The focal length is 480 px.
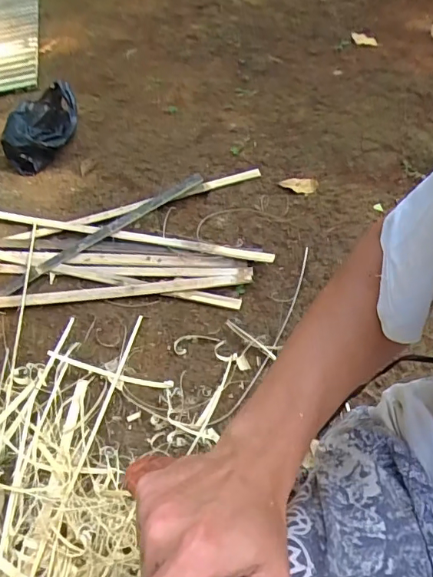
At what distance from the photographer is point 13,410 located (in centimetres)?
79.3

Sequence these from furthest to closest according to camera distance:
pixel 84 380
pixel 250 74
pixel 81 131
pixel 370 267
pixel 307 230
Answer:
pixel 250 74 > pixel 81 131 > pixel 307 230 > pixel 84 380 > pixel 370 267

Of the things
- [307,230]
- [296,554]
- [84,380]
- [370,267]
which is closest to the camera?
[296,554]

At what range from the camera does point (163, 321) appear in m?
0.911

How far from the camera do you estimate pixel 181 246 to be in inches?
39.08

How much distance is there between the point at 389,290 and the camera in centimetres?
34.2

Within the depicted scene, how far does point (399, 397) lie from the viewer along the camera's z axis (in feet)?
1.545

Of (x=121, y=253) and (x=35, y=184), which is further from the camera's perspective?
(x=35, y=184)

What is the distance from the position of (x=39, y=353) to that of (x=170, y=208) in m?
0.427

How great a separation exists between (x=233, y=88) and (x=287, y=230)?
0.660 m

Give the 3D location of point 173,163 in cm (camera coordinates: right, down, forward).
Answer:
(-10.8, -31.7, 121.2)

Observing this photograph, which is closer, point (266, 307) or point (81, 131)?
point (266, 307)

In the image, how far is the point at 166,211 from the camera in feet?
3.571

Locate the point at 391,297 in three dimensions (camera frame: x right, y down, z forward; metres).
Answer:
(0.123, 0.006, 0.339)

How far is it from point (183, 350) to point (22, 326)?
0.315m

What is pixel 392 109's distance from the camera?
1217mm

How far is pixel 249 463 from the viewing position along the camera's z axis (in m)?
0.306

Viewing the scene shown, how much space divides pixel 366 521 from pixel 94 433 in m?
0.526

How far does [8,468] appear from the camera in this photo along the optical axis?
2.459ft

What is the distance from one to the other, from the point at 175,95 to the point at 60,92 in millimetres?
334

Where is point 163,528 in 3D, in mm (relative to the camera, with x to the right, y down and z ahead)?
(-29, 130, 260)

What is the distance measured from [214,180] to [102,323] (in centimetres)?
44.5

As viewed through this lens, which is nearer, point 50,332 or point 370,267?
point 370,267
